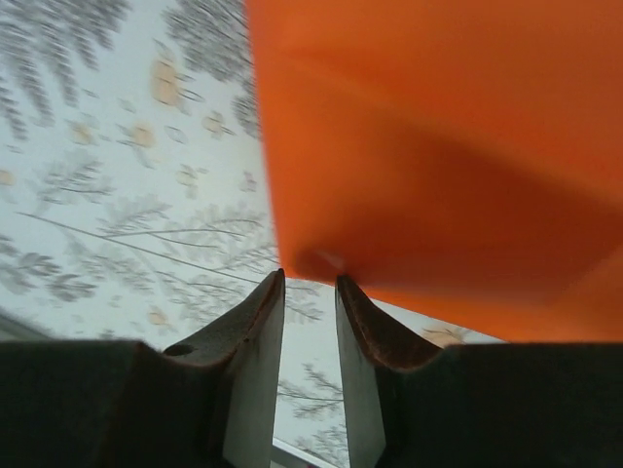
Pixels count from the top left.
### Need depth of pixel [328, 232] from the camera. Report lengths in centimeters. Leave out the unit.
16.4

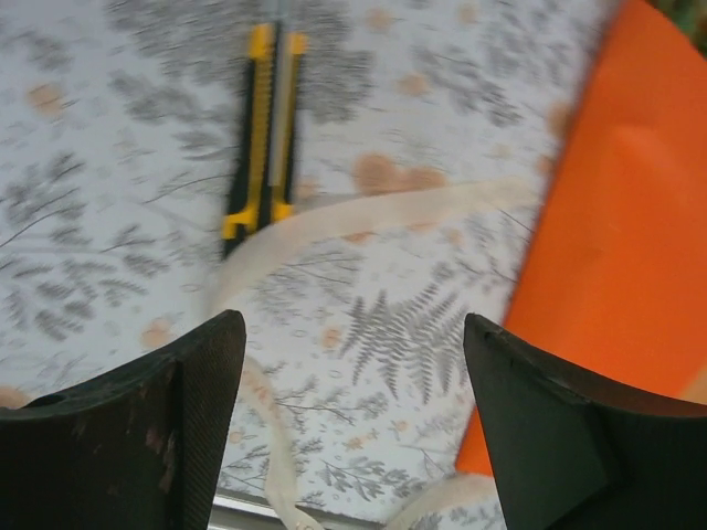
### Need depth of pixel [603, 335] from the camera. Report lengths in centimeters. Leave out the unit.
36.2

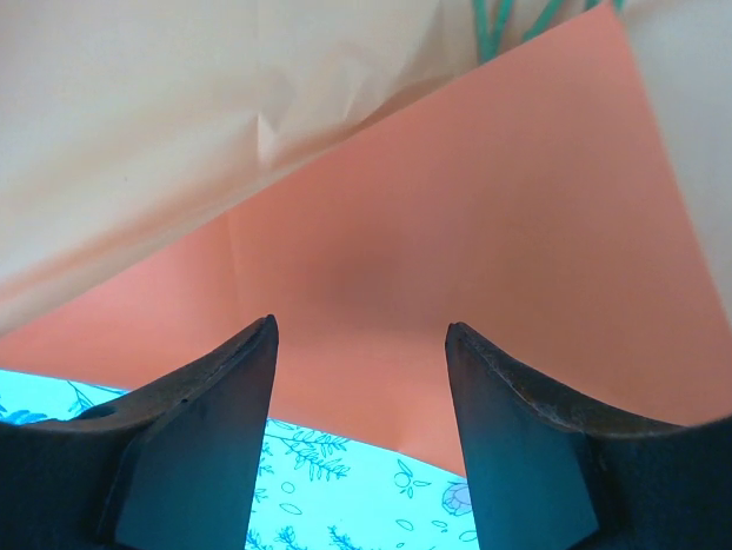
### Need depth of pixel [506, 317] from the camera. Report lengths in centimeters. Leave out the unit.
20.4

